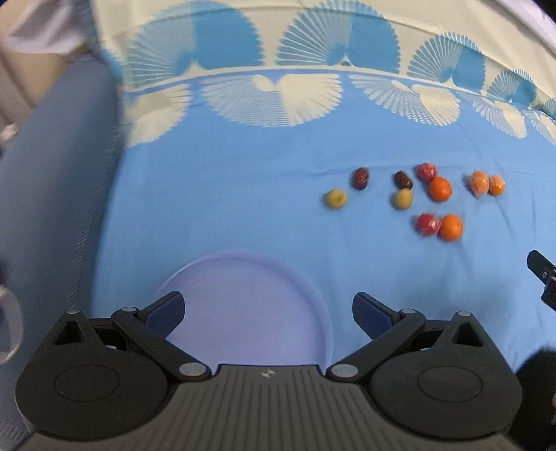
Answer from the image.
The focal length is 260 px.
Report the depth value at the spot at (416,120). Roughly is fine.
The spot at (416,120) has a depth from the camera of 0.41 m.

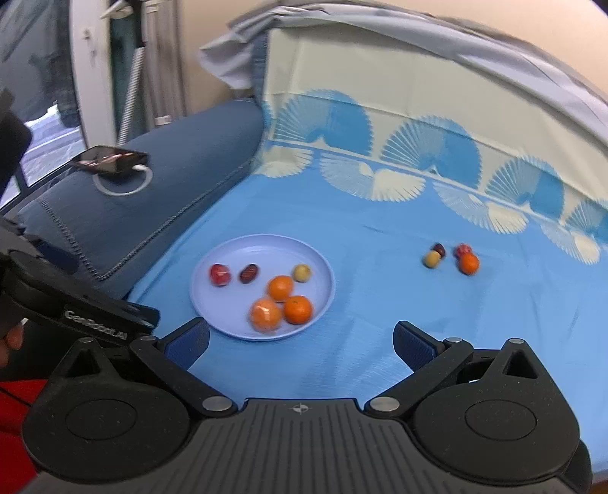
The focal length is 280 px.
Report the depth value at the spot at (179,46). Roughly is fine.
The spot at (179,46) has a depth from the camera of 0.82 m.

